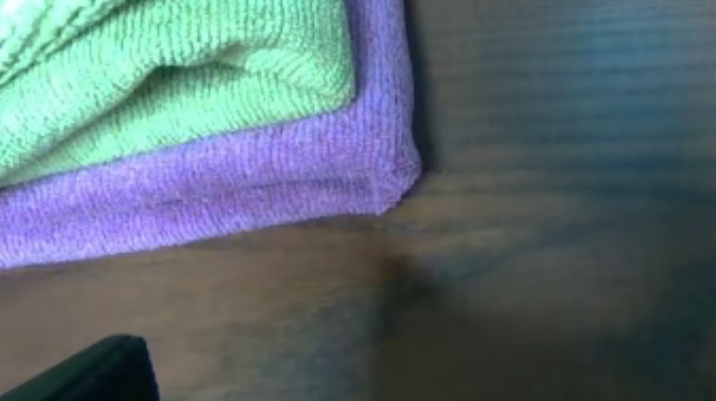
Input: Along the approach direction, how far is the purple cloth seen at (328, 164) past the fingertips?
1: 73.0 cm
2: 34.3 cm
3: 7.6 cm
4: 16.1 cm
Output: 3: 7.6 cm
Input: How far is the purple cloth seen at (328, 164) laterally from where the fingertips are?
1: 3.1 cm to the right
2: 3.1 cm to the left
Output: 2: 3.1 cm to the left
